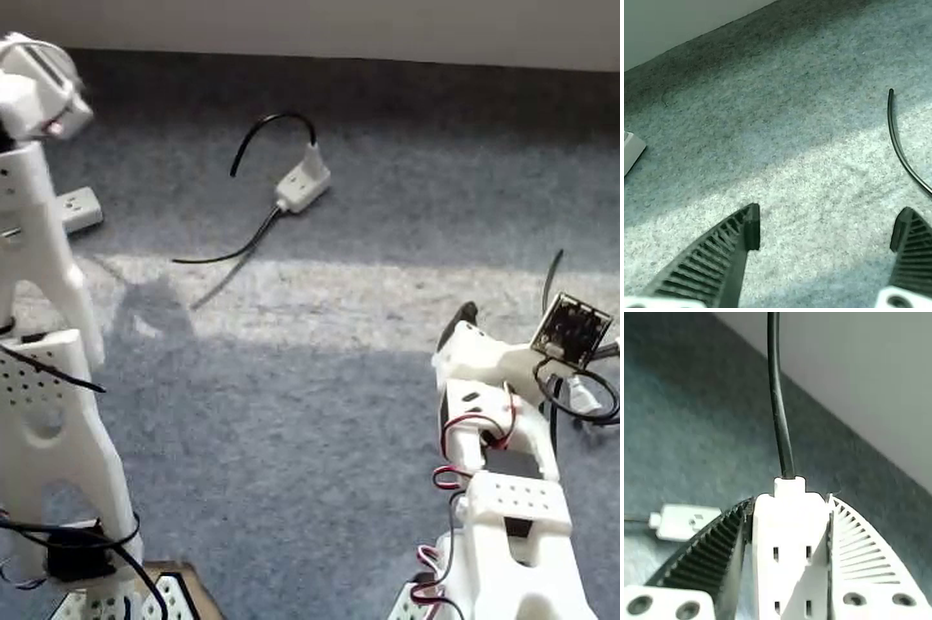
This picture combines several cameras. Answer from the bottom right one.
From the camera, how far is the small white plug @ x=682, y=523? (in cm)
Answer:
24.0
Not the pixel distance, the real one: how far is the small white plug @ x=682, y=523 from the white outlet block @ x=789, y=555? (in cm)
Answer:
15.2
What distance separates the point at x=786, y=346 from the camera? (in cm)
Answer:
32.5
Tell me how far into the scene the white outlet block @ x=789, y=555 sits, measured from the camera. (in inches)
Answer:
4.5
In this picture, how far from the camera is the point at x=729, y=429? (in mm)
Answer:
308
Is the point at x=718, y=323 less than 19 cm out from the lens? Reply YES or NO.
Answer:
NO
